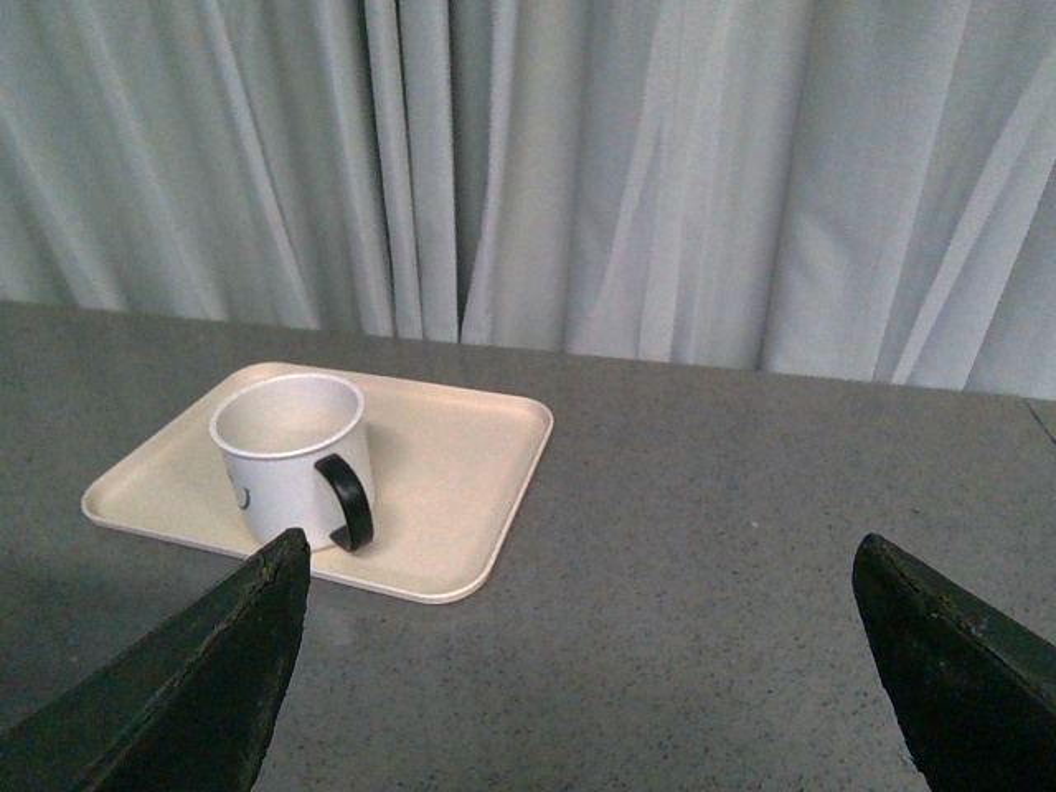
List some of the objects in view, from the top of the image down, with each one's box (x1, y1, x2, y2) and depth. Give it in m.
1. white curtain: [0, 0, 1056, 398], 0.497 m
2. beige tray: [81, 363, 553, 604], 0.505 m
3. white mug: [210, 373, 375, 551], 0.467 m

